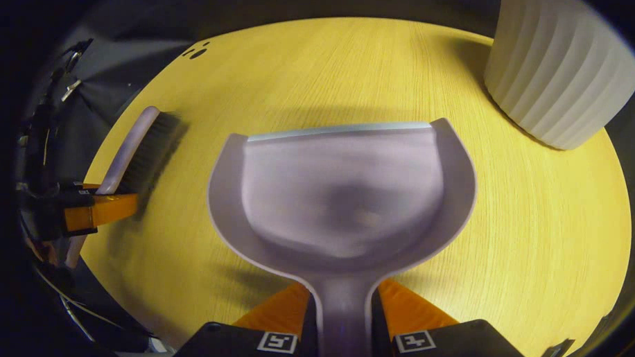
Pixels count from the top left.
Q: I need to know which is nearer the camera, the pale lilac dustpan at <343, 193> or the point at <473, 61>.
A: the pale lilac dustpan at <343, 193>
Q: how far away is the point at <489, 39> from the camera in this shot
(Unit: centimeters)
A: roughly 28.8 cm
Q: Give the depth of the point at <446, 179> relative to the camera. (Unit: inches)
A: roughly 6.2 in
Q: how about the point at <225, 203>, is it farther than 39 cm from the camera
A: no
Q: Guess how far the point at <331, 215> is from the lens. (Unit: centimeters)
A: roughly 17.2 cm
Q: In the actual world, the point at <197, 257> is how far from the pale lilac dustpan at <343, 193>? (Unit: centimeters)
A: roughly 16.6 cm
